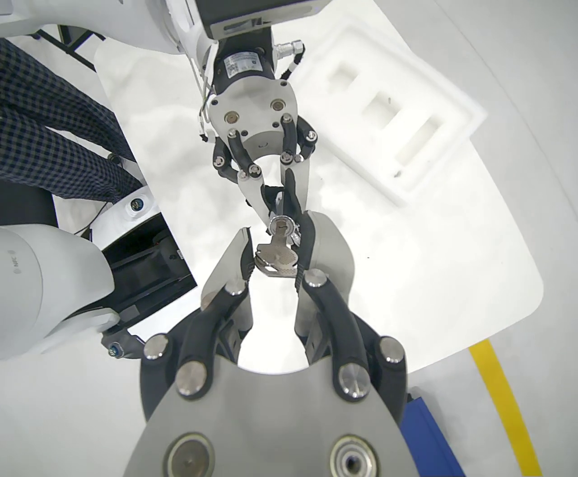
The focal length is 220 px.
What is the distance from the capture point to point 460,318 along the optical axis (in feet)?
1.24

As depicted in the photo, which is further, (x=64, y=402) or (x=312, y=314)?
(x=64, y=402)

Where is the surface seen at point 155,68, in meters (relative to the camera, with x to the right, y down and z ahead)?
(-0.286, -0.363, 0.475)

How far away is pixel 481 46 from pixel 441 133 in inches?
43.32

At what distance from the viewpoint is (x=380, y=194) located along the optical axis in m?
0.40

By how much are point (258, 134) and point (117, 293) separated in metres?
0.86

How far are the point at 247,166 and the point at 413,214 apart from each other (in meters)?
0.35

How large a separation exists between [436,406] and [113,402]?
195.3cm

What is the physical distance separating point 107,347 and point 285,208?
1.07m

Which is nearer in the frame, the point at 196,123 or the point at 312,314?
the point at 312,314

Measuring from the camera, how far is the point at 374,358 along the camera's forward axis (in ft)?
0.22

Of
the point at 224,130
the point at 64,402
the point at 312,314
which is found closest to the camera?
the point at 312,314

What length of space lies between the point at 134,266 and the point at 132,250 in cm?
6.3

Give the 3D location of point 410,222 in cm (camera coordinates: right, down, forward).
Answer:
(24.3, -1.0, 39.3)

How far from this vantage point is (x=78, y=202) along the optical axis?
115.0 centimetres

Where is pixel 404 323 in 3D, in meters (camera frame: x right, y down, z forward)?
(0.237, 0.184, 0.397)

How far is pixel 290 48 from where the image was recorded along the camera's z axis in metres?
0.21

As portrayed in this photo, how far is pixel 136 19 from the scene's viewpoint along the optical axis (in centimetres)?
20.4

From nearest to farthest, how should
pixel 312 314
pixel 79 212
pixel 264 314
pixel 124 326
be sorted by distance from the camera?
pixel 312 314 → pixel 264 314 → pixel 124 326 → pixel 79 212

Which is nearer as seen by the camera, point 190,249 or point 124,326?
point 190,249

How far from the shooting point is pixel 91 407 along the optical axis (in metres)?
1.38

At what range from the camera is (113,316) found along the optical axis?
23.64 inches

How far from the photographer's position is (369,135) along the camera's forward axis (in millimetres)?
374
